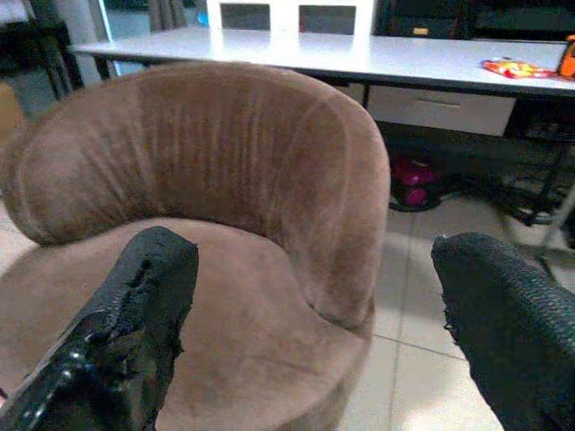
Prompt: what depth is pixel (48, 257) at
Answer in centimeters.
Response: Around 81.4 cm

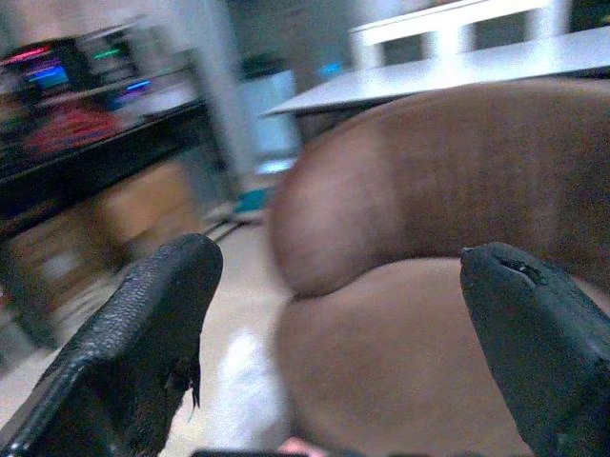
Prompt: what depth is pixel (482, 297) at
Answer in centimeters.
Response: Around 8.9 cm

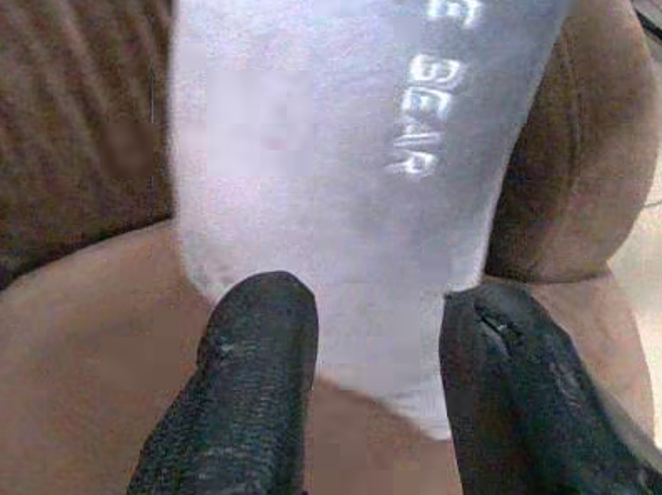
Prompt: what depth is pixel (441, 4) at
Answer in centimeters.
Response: Around 25.5 cm

